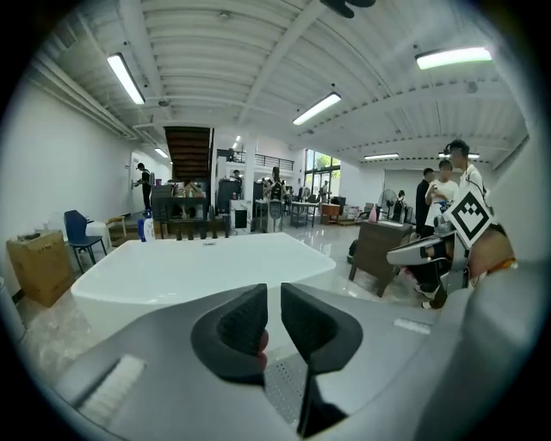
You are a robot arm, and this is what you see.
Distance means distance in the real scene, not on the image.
Can you measure point x=320, y=132 to point x=260, y=277?
12.4 ft
From this vantage point, how far off is point x=320, y=132?
9.8 ft
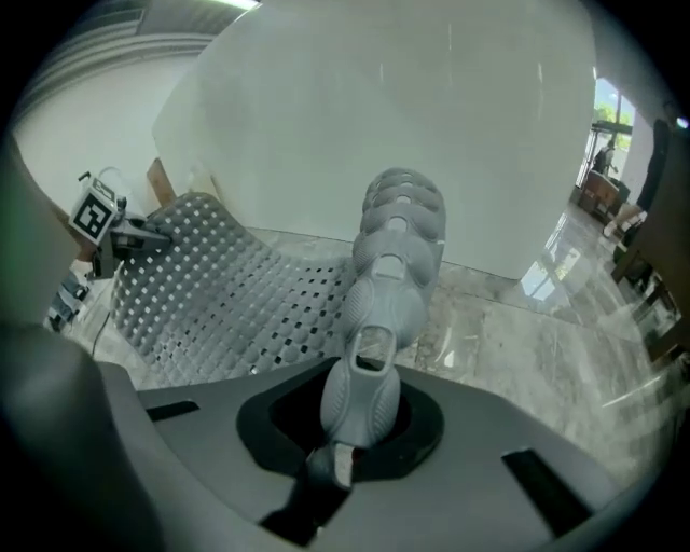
Can you measure point x=496, y=308 to point x=339, y=223?
1.2 ft
From this vantage point, how far off is point x=272, y=225?
1.4 ft
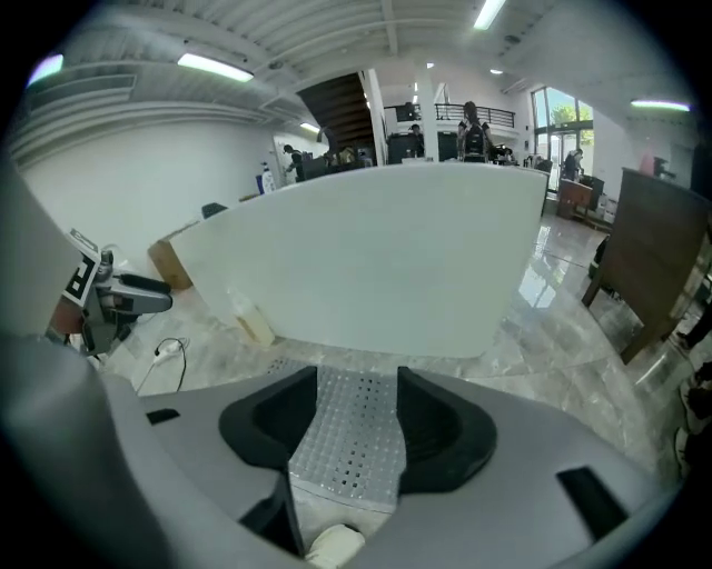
Can you measure point x=266, y=341 to point x=348, y=238?
2.0 ft
From this vantage point, how far off is point x=270, y=161?
11.3 ft
